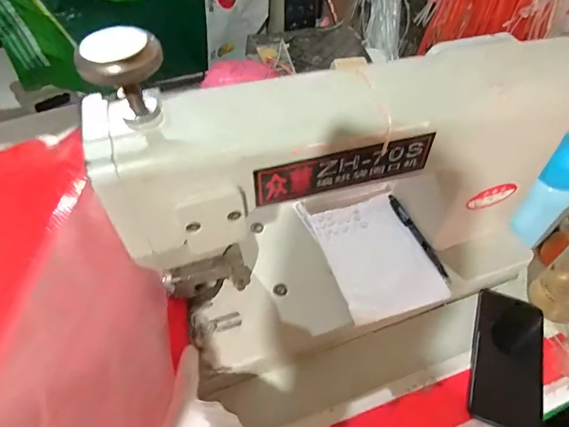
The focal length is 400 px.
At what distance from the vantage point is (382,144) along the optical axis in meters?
0.332

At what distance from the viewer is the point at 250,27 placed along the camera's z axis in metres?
1.575

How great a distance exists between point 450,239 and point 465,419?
0.671 ft

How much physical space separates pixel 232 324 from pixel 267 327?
4.0cm

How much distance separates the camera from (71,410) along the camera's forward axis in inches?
14.89

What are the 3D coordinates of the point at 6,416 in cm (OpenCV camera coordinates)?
(-24.2, 17.7, 36.1)

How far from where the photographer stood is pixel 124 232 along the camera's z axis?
0.320m

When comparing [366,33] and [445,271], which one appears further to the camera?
[366,33]

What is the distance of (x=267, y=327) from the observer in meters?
0.449

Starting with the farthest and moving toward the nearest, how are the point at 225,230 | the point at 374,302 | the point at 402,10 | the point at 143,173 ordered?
the point at 402,10, the point at 374,302, the point at 225,230, the point at 143,173

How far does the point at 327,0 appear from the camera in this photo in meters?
1.736

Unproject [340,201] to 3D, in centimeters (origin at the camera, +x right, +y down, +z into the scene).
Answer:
(7.9, -1.7, 54.6)

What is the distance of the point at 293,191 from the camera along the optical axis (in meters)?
0.341

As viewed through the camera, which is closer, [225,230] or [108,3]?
[225,230]

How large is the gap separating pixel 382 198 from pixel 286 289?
18.9 centimetres

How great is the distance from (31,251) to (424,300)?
44.1 centimetres

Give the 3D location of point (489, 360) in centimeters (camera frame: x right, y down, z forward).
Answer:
(32.3, 23.0, 60.4)

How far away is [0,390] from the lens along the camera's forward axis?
14.55 inches

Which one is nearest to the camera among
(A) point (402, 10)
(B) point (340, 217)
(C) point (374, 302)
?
(C) point (374, 302)

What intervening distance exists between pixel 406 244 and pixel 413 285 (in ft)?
0.184

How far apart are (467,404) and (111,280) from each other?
43.5 cm

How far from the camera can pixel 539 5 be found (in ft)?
2.482
